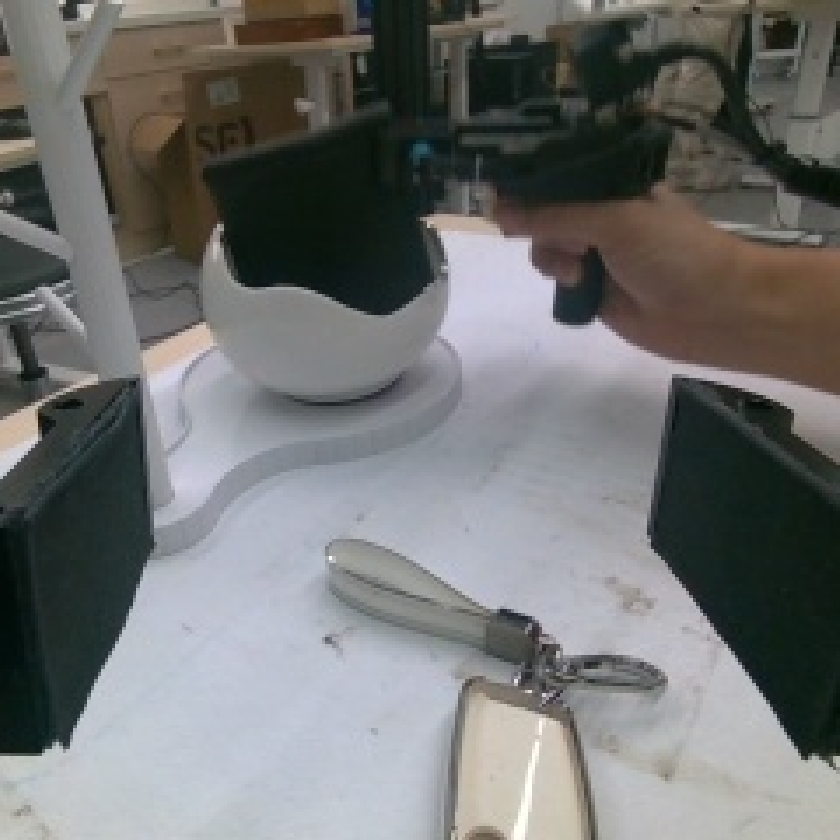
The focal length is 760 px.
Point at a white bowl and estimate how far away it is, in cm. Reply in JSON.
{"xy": [323, 351], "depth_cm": 37.3}
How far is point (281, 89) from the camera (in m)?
2.621
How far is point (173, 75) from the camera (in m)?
2.719
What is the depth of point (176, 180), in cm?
266.9
